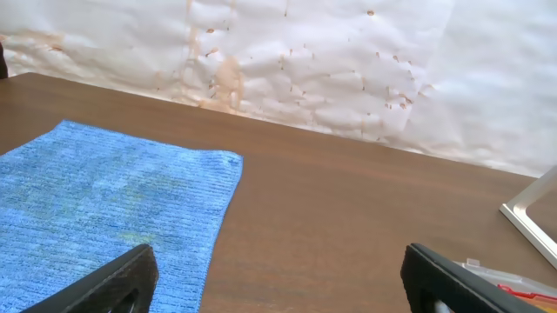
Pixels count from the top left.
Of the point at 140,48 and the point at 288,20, the point at 288,20 is higher.
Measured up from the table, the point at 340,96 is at 8.3cm.
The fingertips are 17.2cm off the table.
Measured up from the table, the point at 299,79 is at 10.0cm.
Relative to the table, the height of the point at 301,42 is 17.0cm.
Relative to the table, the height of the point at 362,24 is 22.3cm.
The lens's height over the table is 25.2cm.
